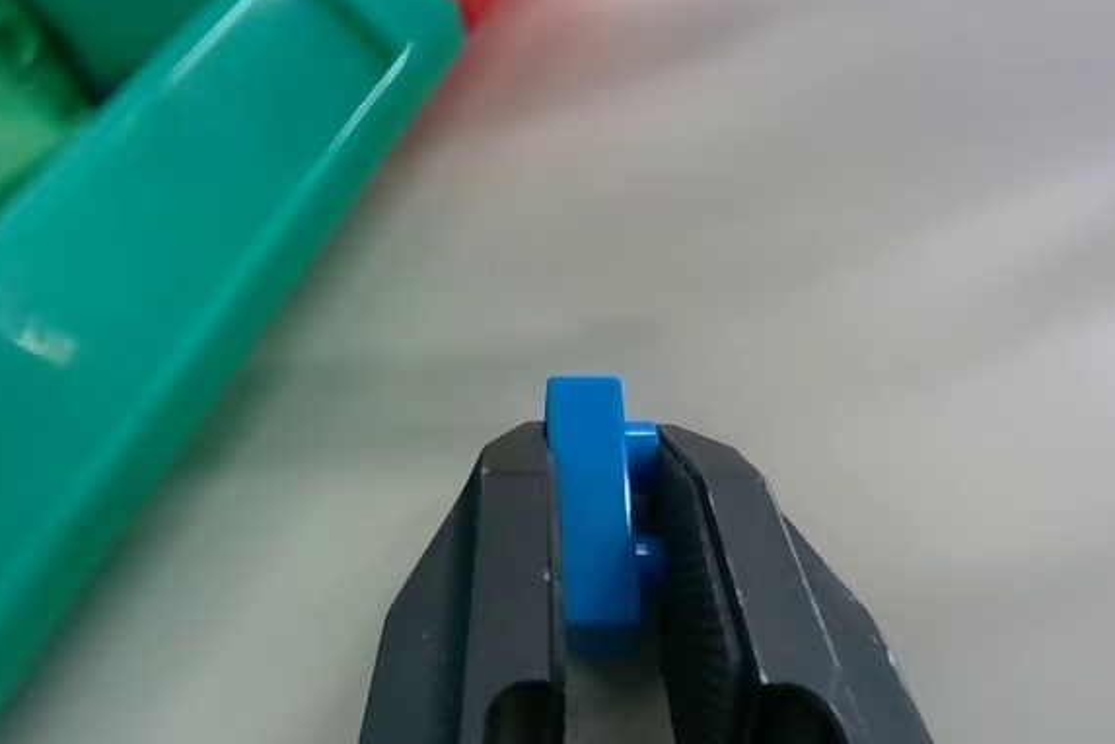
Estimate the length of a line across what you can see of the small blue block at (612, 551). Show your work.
Real size ≈ 3.3 cm
Edges: (596, 376), (622, 651)
Apparent size = √((622 − 596)² + (651 − 376)²) = 276 px
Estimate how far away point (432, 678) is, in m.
0.061
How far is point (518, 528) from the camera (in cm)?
7.0
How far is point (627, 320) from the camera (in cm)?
11.6
